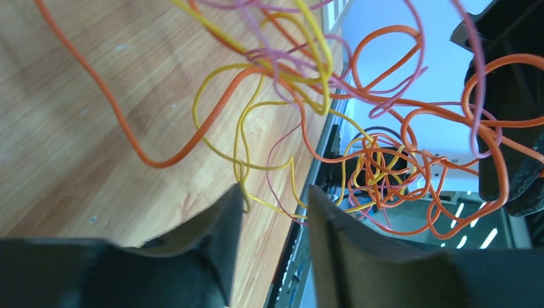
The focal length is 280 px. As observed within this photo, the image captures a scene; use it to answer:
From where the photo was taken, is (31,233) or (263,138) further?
(263,138)

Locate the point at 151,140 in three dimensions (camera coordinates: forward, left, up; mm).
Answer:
(141, 64, 8)

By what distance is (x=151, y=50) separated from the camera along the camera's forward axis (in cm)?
13.5

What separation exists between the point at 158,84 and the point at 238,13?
9.8 cm

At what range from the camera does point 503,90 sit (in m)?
0.134

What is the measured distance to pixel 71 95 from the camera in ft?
0.339

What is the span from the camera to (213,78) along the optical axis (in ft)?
0.603

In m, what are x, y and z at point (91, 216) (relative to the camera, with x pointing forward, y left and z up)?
(0.115, 0.078, -0.025)

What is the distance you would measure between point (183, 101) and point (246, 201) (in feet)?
0.363

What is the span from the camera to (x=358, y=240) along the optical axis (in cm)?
7.6

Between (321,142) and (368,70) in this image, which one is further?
(368,70)

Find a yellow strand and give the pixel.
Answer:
[269,206]

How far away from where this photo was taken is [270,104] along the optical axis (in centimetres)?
26.5

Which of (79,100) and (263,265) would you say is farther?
(263,265)

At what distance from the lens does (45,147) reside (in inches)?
3.82

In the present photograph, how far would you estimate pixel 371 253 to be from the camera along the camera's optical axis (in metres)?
0.061

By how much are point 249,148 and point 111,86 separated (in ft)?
0.443

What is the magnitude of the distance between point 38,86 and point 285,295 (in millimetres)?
373
